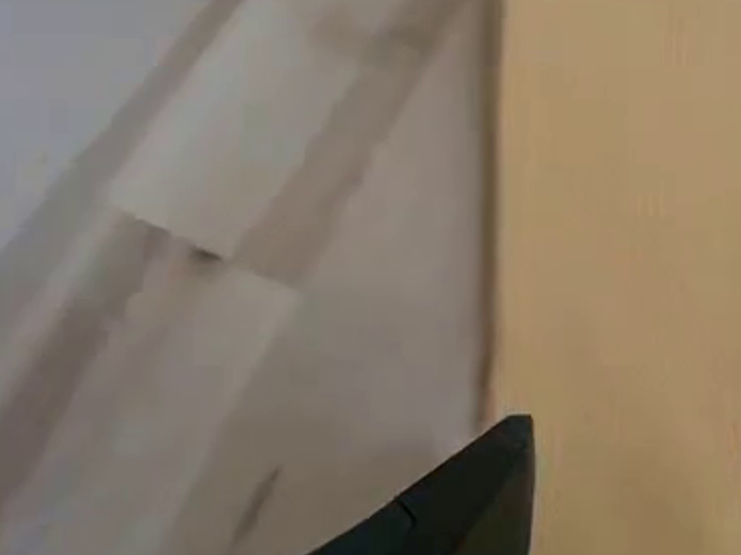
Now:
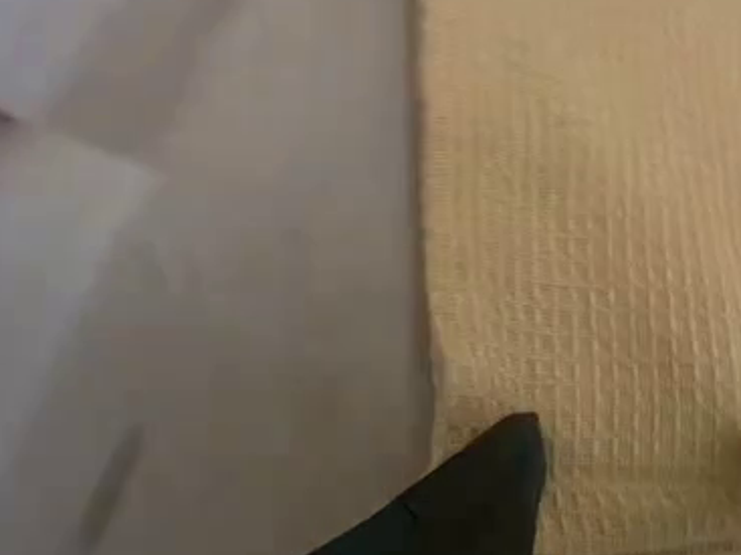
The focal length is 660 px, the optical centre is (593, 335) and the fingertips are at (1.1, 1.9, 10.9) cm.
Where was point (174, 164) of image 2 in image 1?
[316, 287]
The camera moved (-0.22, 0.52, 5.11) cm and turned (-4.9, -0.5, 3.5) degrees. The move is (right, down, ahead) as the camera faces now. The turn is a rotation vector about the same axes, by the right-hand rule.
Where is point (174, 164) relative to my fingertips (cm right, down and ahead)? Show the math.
Match in image 1: (316, 287)
Lens distortion: small
Corrected for the turn = (316, 287) rotated by (4.9, 0.5, -3.5) degrees = (316, 247)
Shift in x = 316 - 174 = 142 px
Pixels from centre = 316 - 593 = -277 px
Depth = (focal length · move right - pixels from centre · move ahead) / shift = (660 · (-0.22) - (-277) · 5.11) / 142 = (-145.2 - (-1415.47)) / 142 = 1270.27 / 142 = 8.9 cm
Right of the camera = (x - centre x) · depth / focal length = (174 - 593) · 8.9 / 660 = -5.7 cm
Down from the camera = (y - centre y) · depth / focal length = (164 - 335) · 8.9 / 660 = -2.3 cm
Offset = (right, down, depth) - fingertips = (-5.7, -2.3, 8.9) - (1.1, 1.9, 10.9) = (-6.8, -4.2, -2.0) cm
Between the fingers? no
